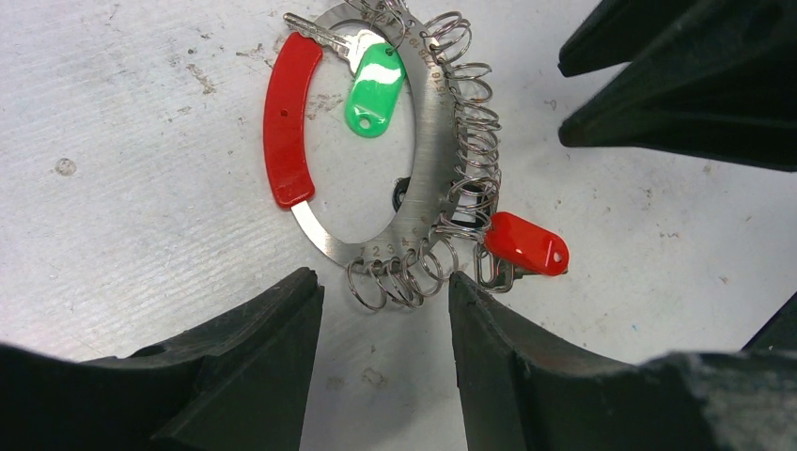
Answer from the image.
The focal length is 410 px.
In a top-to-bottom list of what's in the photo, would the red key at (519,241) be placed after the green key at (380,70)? Yes
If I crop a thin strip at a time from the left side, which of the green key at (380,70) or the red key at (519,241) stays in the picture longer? The red key
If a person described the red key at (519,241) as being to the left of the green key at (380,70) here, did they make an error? Yes
